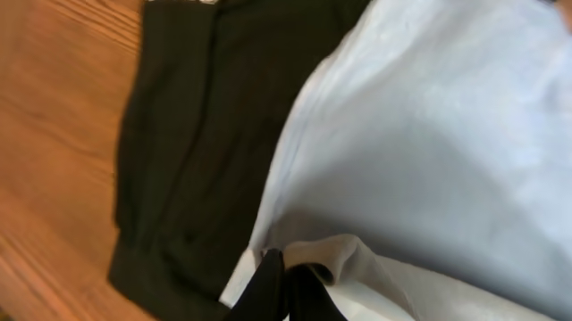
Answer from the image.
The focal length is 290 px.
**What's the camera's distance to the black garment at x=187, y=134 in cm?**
28.6 cm.

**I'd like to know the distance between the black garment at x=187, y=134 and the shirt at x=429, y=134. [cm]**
21.7 cm.

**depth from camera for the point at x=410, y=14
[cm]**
21.4 cm.

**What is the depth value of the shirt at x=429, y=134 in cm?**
22.0 cm.

